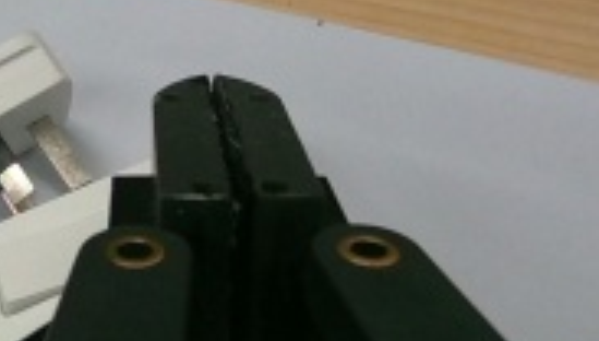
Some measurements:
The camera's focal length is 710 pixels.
Say which is nearer to the lens: the point at (44, 14) or the point at (54, 155). the point at (54, 155)
Tell me which of the point at (18, 250) and the point at (597, 204) sits nearer to the lens. the point at (18, 250)
If I'm looking through this camera, how far away is the point at (482, 1)? No need to be exact. 256 millimetres
what depth is the point at (54, 4) at
No need to be exact. 226 millimetres
Where along the depth axis is the point at (440, 77), counting from the camera? No need to be exact. 201 millimetres
Any idea how far the point at (54, 4) is from the point at (18, 250)? No need to be exact. 121 millimetres
Roughly how far is the point at (54, 155) from the point at (44, 14) in the actual scene? No need to be exact. 79 millimetres
